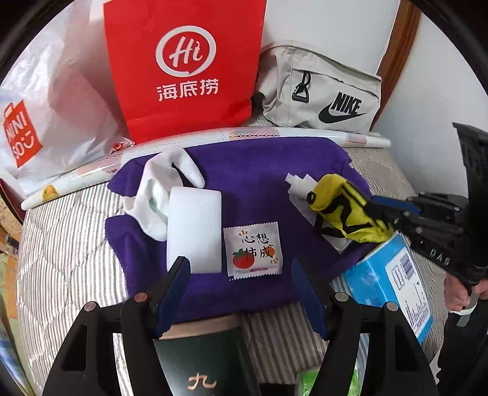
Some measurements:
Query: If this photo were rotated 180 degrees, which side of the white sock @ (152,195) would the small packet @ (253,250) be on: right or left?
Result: Left
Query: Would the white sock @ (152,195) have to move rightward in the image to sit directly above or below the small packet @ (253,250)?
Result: Yes
